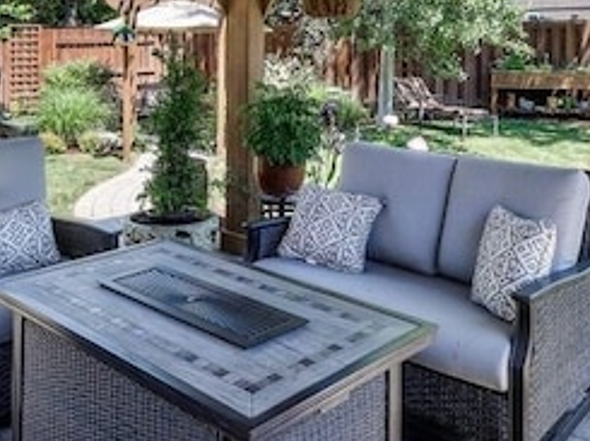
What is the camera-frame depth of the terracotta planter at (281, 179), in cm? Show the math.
Edges: (257, 176), (304, 176)
Physical size parallel to the image plane ≈ 32.6 cm
Apparent size = 304 - 257 = 47 px
Focal length ≈ 760 px
Distance = focal length * physical size / apparent size = 760 * 32.6 / 47 = 527.1 cm
